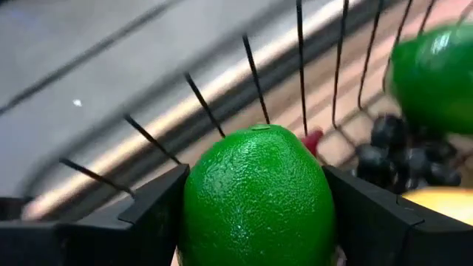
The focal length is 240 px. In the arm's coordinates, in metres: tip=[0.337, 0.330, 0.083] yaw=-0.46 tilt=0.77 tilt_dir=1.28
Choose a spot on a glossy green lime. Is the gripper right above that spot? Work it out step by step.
Glossy green lime: pixel (259, 213)
Spot straight below the gripper: (260, 176)
Error right in the image ≈ 0.002 m
Error up in the image ≈ -0.019 m
Image right, in the arm's axes = (cos(yaw), sin(yaw)) = (cos(-0.46), sin(-0.46)) = (0.896, -0.444)
Image up, in the arm's axes = (-sin(yaw), cos(yaw)) = (0.444, 0.896)
Move = error right × image right + error up × image up = 0.002 × (0.896, -0.444) + (-0.019) × (0.444, 0.896) = (-0.007, -0.018) m
Target = tip + move = (0.337, 0.330) + (-0.007, -0.018) = (0.330, 0.312) m
Distance to move = √((-0.007)² + (-0.018)²) = 0.019 m
Lined up (within 0.02 m)? 0.019 < 0.02, so yes
